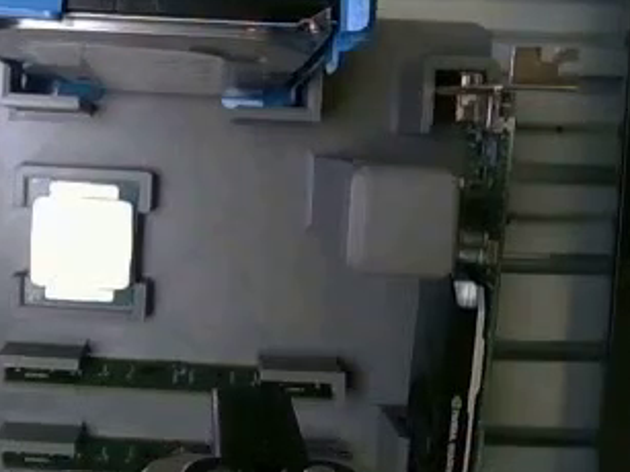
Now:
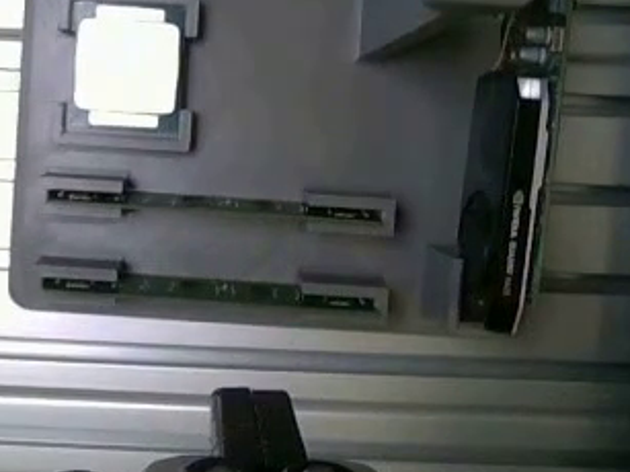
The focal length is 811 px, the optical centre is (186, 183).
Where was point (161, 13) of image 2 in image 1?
[114, 190]
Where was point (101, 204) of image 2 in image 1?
[58, 378]
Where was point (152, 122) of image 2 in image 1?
[108, 296]
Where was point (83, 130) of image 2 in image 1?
[39, 303]
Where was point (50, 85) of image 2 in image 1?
[7, 255]
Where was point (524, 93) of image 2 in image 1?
[461, 299]
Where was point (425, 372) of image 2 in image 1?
out of view
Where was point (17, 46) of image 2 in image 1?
out of view
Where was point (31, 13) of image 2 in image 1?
out of view
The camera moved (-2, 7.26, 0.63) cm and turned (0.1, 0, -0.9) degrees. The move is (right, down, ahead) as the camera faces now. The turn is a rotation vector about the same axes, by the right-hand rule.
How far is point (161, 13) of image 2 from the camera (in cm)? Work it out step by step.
Match in image 1: (114, 190)
Lens distortion: small
Corrected for the turn = (114, 190) rotated by (-0.1, 0, 0.9) degrees = (114, 190)
Disparity in y = 190 - 13 = 177 px
Pixels from centre = 190 - 183 = 7 px
Depth = (focal length * move down - pixels from centre * move ahead) / disparity = (811 * 7.26 - 7 * 0.63) / 177 = (5887.86 - 4.41) / 177 = 5883.45 / 177 = 33.2 cm
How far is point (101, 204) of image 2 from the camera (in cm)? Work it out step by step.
Match in image 1: (58, 378)
Lens distortion: small
Corrected for the turn = (58, 378) rotated by (-0.1, 0, 0.9) degrees = (55, 377)
Disparity in y = 377 - 204 = 173 px
Pixels from centre = 377 - 183 = 194 px
Depth = (focal length * move down - pixels from centre * move ahead) / disparity = (811 * 7.26 - 194 * 0.63) / 173 = (5887.86 - 122.22) / 173 = 5765.64 / 173 = 33.3 cm
